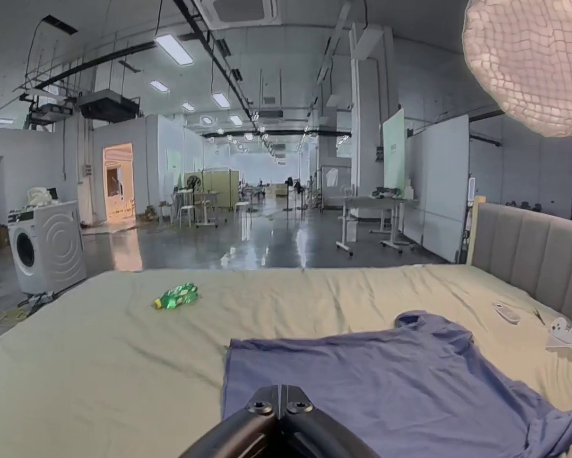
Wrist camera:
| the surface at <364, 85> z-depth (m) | 5.93 |
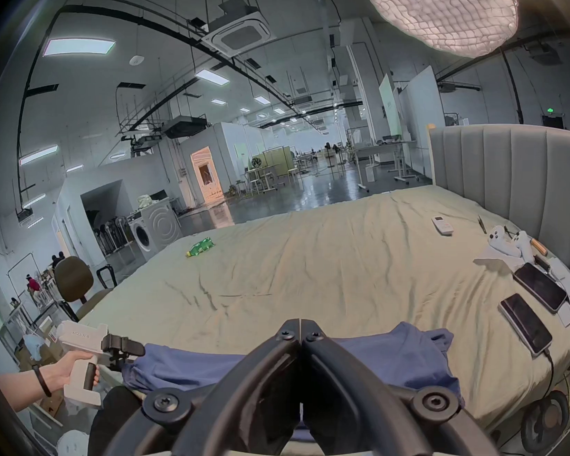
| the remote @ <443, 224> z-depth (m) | 0.54 |
